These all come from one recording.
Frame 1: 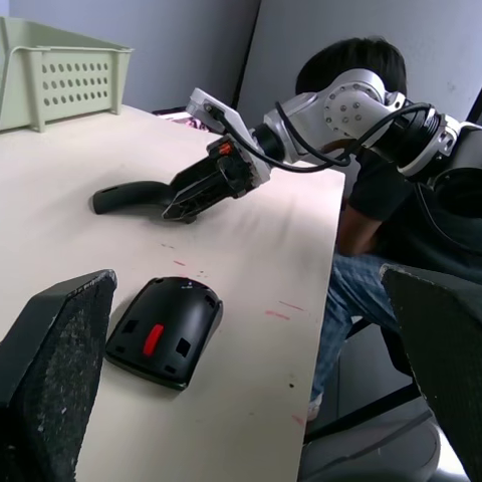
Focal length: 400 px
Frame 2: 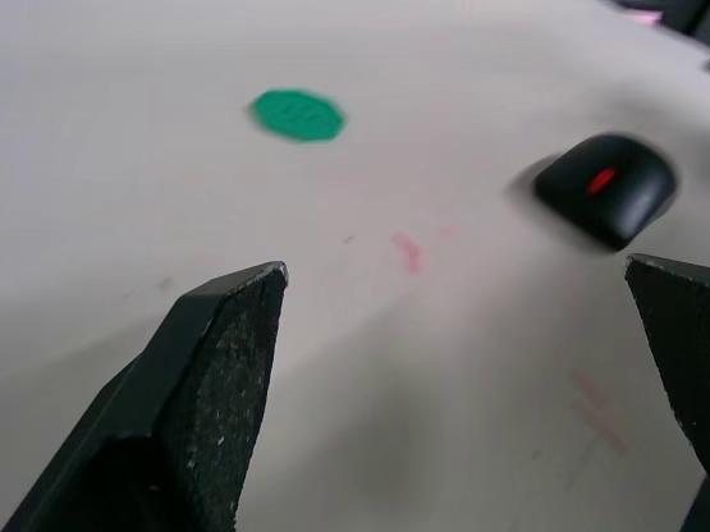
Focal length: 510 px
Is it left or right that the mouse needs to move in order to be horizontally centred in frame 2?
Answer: Left
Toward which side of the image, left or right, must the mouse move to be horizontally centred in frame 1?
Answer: Right
